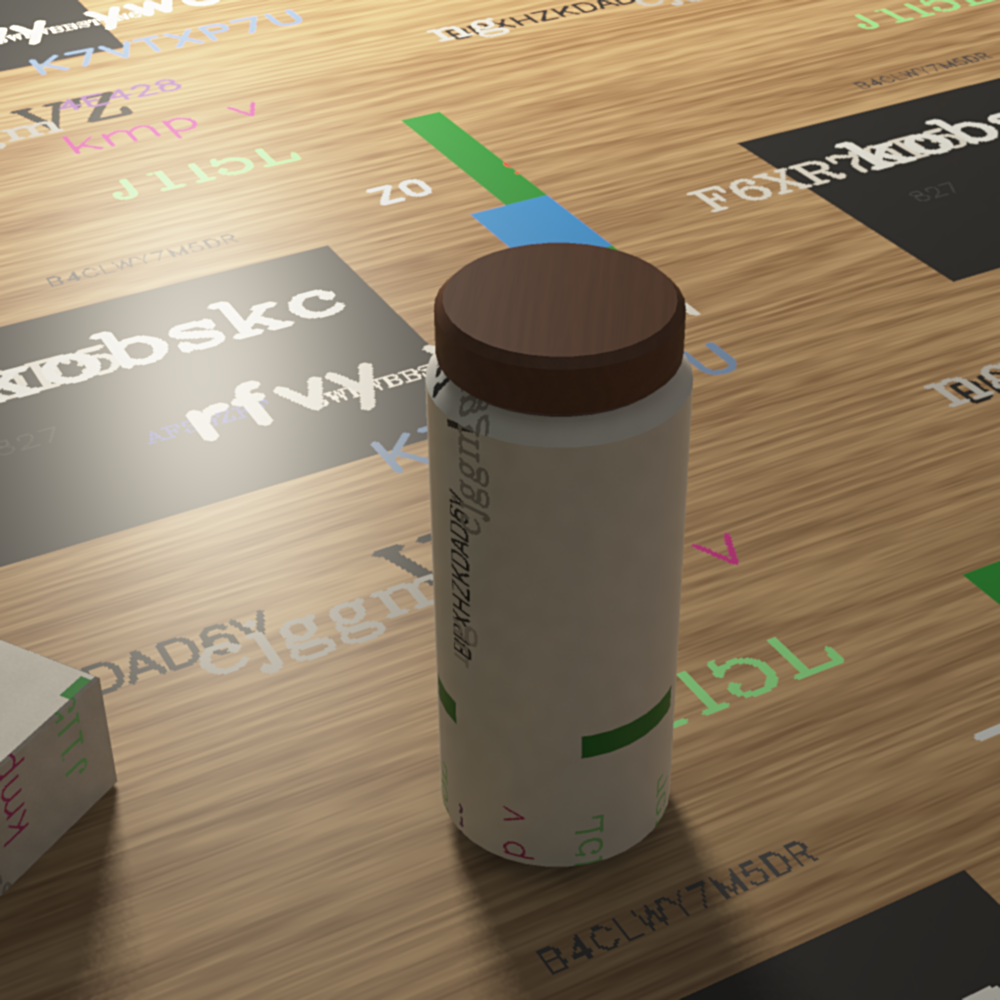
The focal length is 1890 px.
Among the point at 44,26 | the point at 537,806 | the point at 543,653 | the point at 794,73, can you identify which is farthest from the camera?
the point at 44,26

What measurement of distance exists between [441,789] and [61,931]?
0.102 meters

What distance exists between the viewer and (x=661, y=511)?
425 mm

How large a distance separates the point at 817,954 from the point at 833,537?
0.572ft

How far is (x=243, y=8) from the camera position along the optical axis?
99.0 centimetres

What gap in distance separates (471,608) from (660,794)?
3.24 inches

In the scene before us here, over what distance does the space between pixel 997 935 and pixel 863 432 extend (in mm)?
227

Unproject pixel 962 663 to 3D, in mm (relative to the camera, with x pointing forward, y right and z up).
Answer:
(548, 134, -48)

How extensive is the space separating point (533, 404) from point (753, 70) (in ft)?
1.834

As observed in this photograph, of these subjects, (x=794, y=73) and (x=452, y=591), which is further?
(x=794, y=73)

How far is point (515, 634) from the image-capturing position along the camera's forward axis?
43.5cm

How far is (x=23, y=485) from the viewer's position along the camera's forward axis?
2.061 ft

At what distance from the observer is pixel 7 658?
0.495 m

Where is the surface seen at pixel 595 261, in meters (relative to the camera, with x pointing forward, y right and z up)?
(0.430, 0.022, 0.054)

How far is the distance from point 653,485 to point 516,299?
5.1 cm

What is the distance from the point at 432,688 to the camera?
542mm

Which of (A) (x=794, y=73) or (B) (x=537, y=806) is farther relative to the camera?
(A) (x=794, y=73)

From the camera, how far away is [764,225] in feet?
2.555

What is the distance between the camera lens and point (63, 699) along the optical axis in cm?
48.1

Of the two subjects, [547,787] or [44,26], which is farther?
[44,26]

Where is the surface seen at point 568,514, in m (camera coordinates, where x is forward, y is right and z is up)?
(0.413, 0.015, -0.003)

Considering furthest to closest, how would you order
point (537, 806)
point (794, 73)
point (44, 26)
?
point (44, 26)
point (794, 73)
point (537, 806)

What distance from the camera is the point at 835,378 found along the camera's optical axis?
26.73 inches
